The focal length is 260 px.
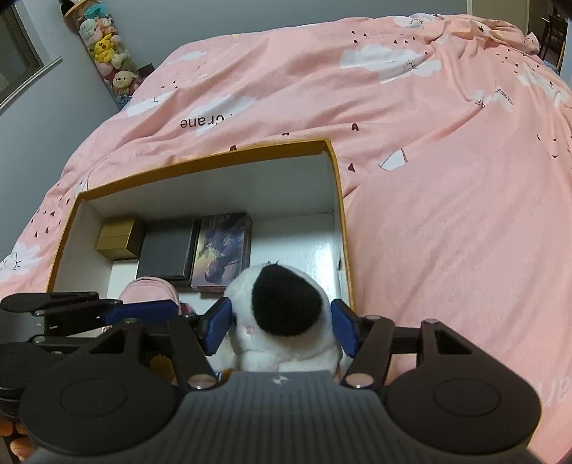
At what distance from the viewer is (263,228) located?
30.3 cm

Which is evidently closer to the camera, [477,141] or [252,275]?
[252,275]

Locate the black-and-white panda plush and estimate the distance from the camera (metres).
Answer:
[282,314], 0.124 metres

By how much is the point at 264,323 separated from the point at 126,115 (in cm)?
63.2

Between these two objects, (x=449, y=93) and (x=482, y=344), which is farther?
(x=449, y=93)

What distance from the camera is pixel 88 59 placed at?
118.9cm

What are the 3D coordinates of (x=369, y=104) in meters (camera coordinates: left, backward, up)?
(-0.141, -0.371, 0.218)

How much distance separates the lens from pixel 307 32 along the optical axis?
44.6 cm

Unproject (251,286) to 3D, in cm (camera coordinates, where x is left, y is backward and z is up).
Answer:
(1.5, -13.5, -2.3)

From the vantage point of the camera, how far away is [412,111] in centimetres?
36.1

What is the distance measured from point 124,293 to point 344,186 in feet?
0.907

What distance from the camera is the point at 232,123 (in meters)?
0.390

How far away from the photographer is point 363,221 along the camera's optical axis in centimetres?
25.2

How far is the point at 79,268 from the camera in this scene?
0.249 metres

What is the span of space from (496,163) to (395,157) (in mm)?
130

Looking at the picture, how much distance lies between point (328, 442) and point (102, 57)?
2.130 m

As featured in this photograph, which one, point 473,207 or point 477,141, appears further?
point 477,141

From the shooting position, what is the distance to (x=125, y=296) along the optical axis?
0.240 metres
